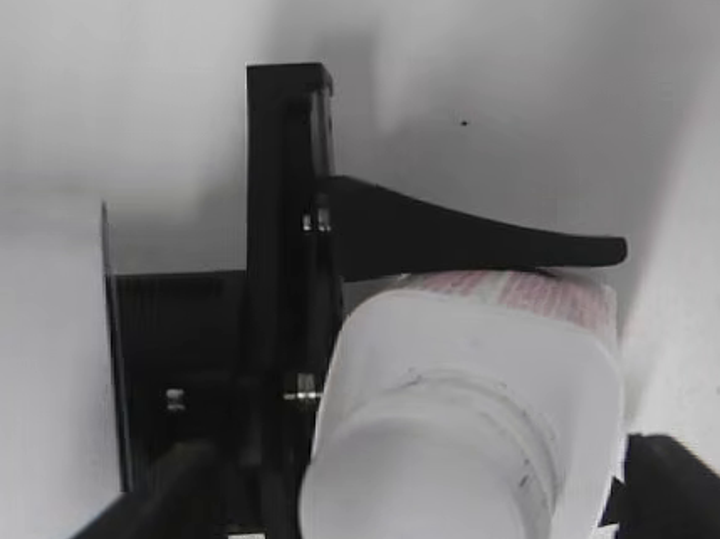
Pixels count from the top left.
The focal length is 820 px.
How far in front of the end effector tip, along its axis, is the bottle in cm?
Answer: 0.7 centimeters
Move the jaws to point at the bottle: how far each way in cm?
Answer: right by 0.7 centimeters, up by 0.5 centimeters
The gripper tips — how far from the round white cap in cm?
Answer: 0.8 centimeters
